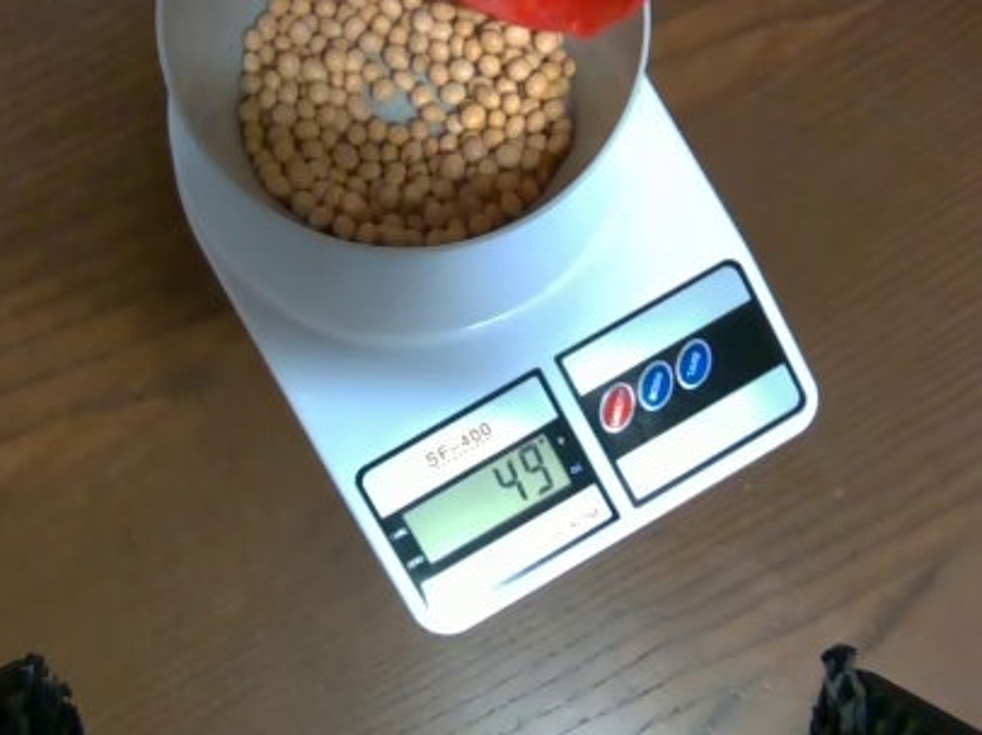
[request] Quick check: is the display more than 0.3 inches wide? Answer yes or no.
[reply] yes
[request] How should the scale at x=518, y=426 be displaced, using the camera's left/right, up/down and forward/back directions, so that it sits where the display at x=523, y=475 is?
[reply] 0.1 inches to the right / 0.6 inches down / 0.1 inches forward
